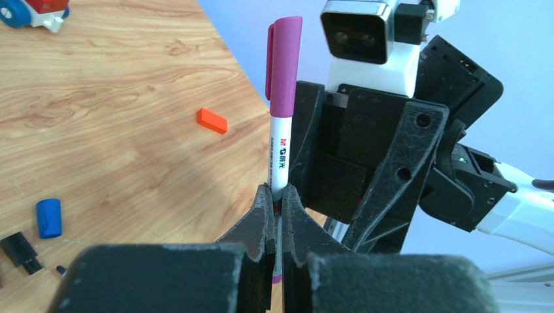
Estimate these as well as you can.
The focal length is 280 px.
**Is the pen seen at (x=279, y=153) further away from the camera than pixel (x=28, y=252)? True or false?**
False.

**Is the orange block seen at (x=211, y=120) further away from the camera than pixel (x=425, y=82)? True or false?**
True.

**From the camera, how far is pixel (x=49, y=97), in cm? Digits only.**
28.5

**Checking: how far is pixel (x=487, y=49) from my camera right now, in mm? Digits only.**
495

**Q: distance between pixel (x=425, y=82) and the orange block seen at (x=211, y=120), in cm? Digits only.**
31.6

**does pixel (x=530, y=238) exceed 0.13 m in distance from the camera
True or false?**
True.

